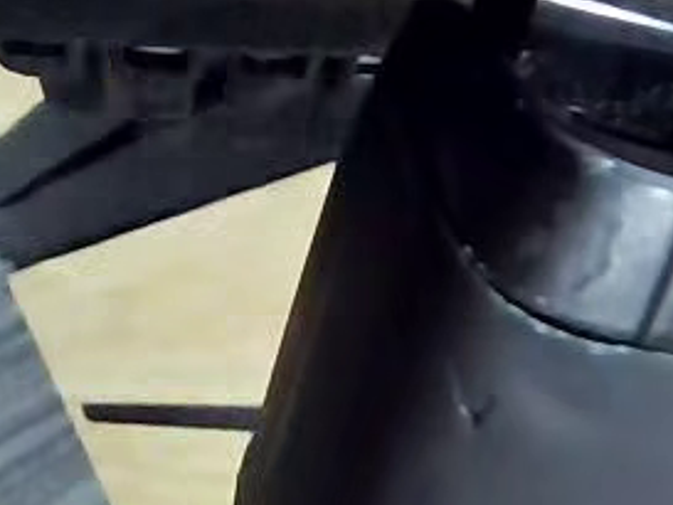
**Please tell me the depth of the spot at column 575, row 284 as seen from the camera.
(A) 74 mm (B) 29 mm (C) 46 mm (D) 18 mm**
C

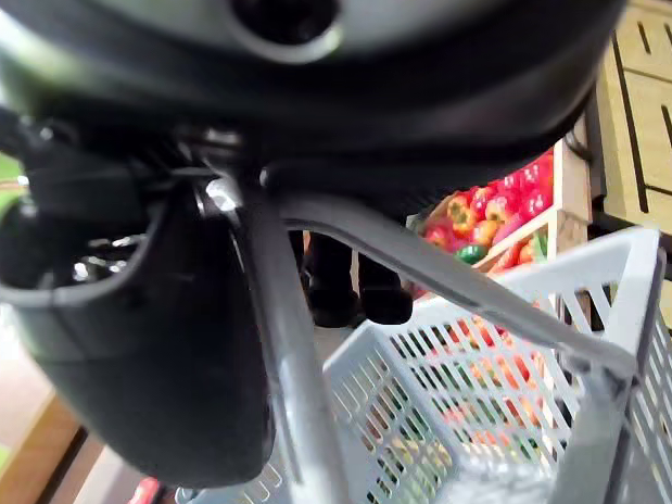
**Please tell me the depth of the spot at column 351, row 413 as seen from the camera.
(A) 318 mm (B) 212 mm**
A

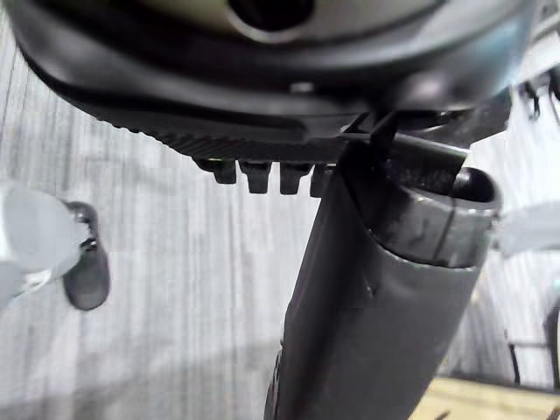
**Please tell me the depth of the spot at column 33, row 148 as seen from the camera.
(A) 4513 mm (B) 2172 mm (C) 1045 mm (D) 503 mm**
D

